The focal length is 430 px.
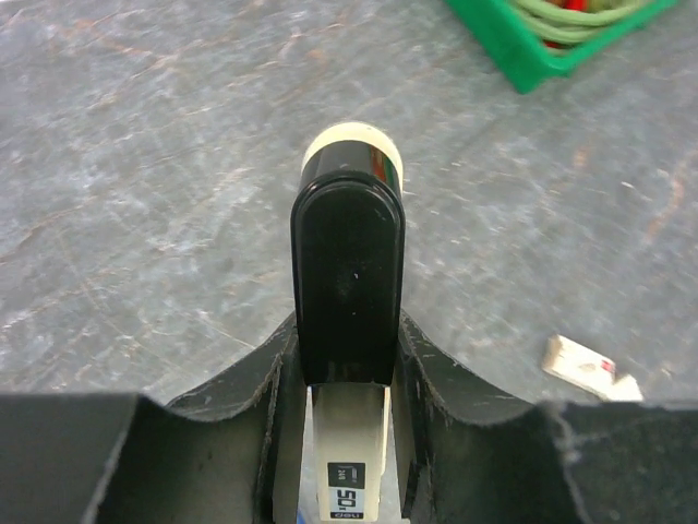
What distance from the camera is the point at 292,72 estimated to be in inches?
15.94

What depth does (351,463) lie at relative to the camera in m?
0.147

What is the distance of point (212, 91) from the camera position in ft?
1.271

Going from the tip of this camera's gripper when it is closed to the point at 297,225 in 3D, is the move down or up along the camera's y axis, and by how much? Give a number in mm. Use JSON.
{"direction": "up", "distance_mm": 29}

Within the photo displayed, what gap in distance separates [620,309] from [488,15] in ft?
1.009

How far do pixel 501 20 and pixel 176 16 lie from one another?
0.304 metres

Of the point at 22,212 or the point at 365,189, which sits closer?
the point at 365,189

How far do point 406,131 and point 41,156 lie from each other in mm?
316

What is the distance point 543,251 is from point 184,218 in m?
0.324

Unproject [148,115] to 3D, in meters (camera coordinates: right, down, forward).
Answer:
(-0.182, -0.130, 0.373)

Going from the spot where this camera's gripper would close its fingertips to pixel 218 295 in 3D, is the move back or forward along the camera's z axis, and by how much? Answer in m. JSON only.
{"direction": "forward", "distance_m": 0.197}

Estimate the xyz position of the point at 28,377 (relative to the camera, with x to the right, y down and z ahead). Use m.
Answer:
(-0.241, 0.084, 0.311)

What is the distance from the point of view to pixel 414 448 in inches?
3.17

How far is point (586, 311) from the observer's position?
15.50 inches

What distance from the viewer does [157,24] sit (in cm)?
39.4

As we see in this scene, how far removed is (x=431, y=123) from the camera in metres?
0.415

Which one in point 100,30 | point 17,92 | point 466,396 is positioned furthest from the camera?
point 100,30

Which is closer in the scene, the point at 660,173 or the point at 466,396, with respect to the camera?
the point at 466,396

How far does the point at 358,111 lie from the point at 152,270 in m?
0.232

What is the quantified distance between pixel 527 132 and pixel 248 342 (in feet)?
1.106

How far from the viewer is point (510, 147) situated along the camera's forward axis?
1.389 feet

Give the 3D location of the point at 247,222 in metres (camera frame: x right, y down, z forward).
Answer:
(-0.092, -0.035, 0.364)

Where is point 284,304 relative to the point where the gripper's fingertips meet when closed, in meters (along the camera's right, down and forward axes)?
(-0.057, 0.014, 0.203)

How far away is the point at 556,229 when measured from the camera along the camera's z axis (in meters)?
0.409

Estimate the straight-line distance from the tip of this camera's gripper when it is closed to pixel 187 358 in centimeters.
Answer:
23.0

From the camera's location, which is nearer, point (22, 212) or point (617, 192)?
point (22, 212)

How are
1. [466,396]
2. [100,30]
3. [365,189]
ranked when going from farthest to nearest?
[100,30], [365,189], [466,396]
